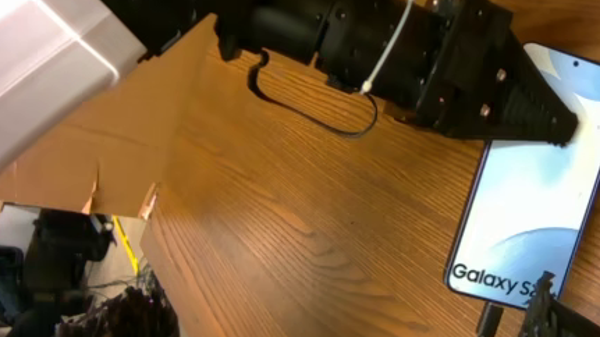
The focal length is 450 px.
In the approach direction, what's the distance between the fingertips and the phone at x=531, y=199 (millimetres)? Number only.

167

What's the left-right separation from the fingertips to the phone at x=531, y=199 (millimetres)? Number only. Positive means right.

112

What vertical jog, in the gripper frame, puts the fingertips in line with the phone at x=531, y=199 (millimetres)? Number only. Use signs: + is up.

-71

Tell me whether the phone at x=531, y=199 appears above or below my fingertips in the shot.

above

